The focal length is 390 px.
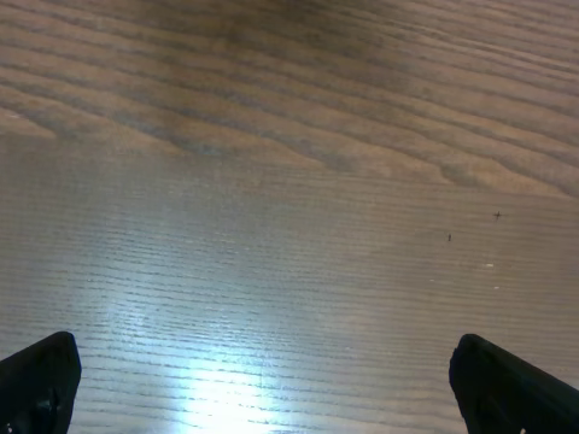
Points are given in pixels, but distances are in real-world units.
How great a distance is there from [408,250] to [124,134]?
19.6cm

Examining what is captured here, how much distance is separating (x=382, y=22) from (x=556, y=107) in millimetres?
137

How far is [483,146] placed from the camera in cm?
27.1

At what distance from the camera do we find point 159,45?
22.2 cm

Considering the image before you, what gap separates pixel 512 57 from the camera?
0.267 metres

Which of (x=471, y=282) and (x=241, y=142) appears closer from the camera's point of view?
(x=241, y=142)

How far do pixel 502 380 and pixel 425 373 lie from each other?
22.9cm

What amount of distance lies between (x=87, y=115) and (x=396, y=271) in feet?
0.716

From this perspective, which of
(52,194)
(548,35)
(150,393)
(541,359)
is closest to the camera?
(52,194)

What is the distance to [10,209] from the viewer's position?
216 mm

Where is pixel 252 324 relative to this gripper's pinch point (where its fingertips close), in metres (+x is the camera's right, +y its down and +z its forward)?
(-0.017, 0.037, 0.160)

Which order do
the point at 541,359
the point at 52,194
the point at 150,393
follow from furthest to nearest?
the point at 541,359, the point at 150,393, the point at 52,194

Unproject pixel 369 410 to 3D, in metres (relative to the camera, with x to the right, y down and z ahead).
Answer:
(0.056, 0.137, 0.281)

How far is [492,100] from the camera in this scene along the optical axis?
0.268 meters

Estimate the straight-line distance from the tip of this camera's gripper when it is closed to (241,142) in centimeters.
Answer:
16.6

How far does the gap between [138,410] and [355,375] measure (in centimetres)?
14.7

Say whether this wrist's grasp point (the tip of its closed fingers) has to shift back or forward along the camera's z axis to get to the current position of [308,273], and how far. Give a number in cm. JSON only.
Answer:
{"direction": "forward", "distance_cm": 16.3}

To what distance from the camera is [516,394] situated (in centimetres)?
7.5

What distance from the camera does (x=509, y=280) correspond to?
0.949 feet

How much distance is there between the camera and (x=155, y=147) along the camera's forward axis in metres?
0.229

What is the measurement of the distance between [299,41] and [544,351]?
0.935 feet

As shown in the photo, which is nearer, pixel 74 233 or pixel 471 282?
pixel 74 233

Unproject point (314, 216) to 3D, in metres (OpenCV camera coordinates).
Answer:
(0.015, 0.000, 0.254)

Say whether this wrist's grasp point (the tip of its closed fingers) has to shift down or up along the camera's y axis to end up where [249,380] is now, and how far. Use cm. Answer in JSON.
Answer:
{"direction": "down", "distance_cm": 7.5}

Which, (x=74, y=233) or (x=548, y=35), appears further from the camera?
(x=548, y=35)

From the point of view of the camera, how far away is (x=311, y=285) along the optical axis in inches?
10.22

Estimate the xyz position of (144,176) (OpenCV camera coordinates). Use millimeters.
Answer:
(-87, -24, 229)
